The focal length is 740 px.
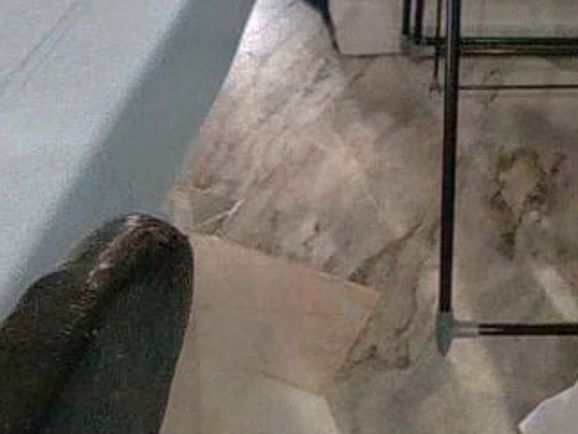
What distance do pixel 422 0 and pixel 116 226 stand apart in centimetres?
147.4

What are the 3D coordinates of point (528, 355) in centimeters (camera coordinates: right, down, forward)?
(34.4, 20.0, 102.0)

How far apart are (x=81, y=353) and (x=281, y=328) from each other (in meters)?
1.045

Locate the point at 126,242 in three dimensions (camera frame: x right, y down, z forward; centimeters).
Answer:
(-1.9, 0.3, 9.1)

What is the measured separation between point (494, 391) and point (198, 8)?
84.6 centimetres

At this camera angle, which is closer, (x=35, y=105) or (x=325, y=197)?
(x=35, y=105)

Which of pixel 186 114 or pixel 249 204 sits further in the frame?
pixel 249 204

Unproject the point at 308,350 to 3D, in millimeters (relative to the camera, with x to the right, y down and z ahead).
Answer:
(30, 194, 1070)

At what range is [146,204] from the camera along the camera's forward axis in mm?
209

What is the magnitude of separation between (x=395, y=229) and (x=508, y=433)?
417 mm

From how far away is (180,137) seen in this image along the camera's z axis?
0.236m

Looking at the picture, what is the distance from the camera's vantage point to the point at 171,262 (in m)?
0.097

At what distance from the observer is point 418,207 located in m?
1.276

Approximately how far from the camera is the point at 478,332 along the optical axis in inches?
39.88

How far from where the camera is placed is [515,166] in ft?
4.322

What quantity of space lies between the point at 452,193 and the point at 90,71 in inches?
30.59

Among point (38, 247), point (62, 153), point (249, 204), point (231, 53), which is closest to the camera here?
point (38, 247)

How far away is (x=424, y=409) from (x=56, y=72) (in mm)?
849

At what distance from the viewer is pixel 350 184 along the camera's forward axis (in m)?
1.336

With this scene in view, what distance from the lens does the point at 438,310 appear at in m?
1.003

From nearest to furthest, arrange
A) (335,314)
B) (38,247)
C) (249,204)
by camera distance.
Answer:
1. (38,247)
2. (335,314)
3. (249,204)

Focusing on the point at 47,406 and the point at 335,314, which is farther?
the point at 335,314

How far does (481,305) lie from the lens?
109.5cm
